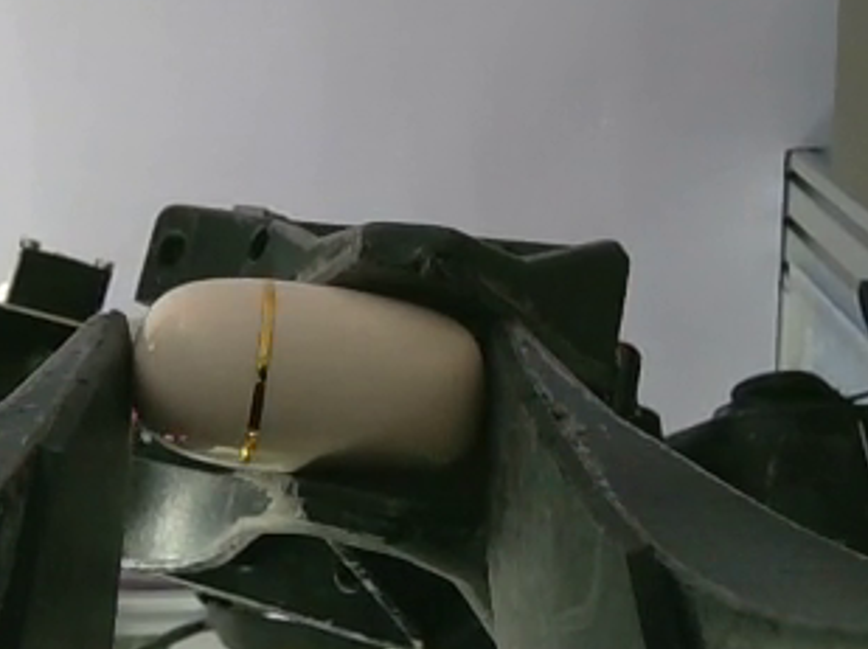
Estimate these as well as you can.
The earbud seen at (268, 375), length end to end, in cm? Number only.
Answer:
4.0
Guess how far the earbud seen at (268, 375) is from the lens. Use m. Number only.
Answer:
0.122
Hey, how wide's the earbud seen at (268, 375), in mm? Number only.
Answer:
20
